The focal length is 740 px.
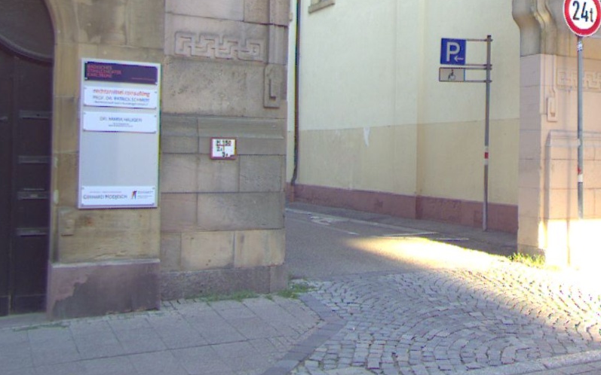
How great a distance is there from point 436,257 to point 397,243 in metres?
1.13

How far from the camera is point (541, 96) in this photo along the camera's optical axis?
8808 millimetres

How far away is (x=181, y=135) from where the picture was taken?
7.04m

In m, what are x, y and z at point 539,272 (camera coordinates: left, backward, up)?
(-2.75, -8.33, -0.95)

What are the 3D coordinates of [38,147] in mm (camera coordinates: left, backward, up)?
(2159, -6565, 328)

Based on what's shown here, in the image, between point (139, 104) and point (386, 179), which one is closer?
point (139, 104)

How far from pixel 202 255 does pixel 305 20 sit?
1230 centimetres

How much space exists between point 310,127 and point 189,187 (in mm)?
11317

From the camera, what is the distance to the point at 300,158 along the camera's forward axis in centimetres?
1890

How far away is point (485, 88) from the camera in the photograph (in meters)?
11.8

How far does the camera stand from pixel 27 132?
6543 mm

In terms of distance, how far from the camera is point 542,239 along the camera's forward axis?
348 inches

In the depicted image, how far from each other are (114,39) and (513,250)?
5.40 m

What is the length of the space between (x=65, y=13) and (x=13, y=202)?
1571 mm

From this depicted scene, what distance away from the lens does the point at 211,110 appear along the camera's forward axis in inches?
286

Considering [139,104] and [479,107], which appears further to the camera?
[479,107]

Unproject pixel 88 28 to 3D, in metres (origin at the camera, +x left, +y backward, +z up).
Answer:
(1.73, -6.38, 1.27)

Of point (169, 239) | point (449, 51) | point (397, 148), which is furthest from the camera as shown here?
point (397, 148)

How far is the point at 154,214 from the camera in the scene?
6.98m

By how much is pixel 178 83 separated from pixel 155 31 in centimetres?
50

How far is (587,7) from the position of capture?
8.68 metres

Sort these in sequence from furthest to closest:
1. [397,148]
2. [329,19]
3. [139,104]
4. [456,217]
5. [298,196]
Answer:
1. [298,196]
2. [329,19]
3. [397,148]
4. [456,217]
5. [139,104]

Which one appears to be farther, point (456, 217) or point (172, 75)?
point (456, 217)
